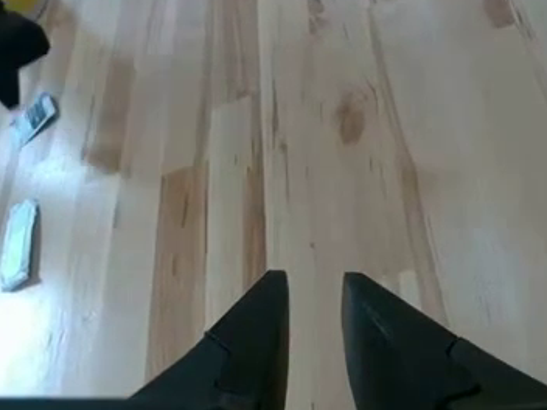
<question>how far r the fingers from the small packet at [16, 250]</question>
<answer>about 39.7 cm</answer>
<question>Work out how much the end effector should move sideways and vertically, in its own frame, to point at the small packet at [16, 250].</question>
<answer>23.3 cm left; 12.0 cm down</answer>
